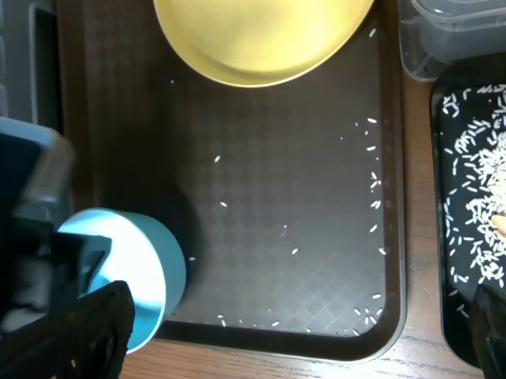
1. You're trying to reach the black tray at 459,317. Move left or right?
right
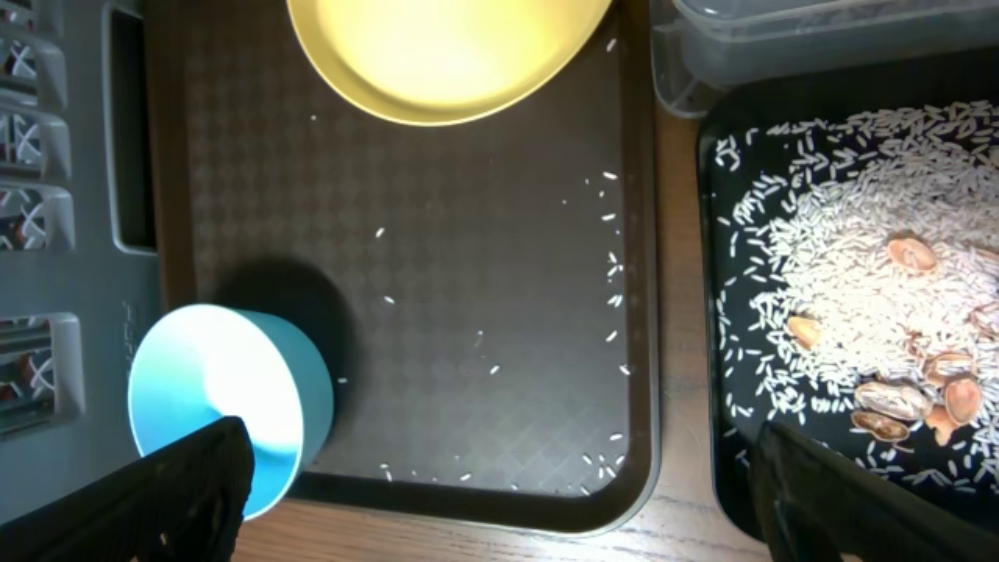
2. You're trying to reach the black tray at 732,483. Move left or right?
right
